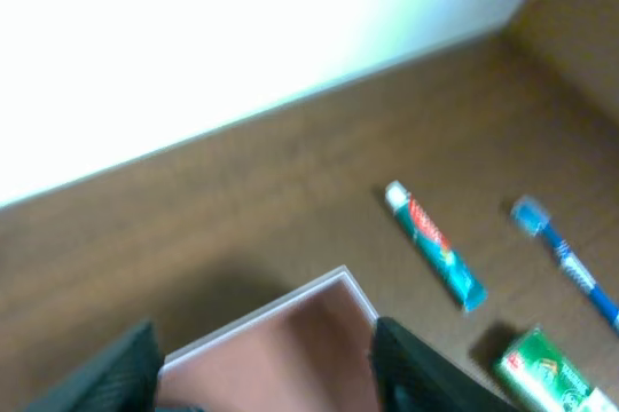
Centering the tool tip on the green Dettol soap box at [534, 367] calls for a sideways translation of 23.5 centimetres right.
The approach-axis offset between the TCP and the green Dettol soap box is 15.9 centimetres.
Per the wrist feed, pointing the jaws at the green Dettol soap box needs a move down.
